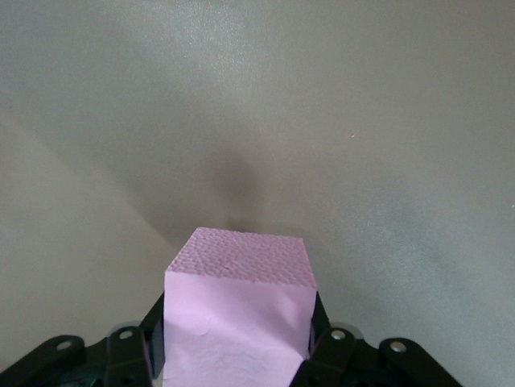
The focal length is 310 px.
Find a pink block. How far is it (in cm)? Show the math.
Pixel: (240, 289)
Opposite edges: (164, 307), (313, 308)
Apparent size = √((313 − 164)² + (308 − 307)²) = 149 px
Real size ≈ 6.0 cm
Depth = focal length × real size ÷ apparent size = 310 × 6.0 ÷ 149 = 12.5 cm
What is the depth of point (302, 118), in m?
0.216
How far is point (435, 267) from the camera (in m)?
0.240
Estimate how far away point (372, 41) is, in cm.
20.2
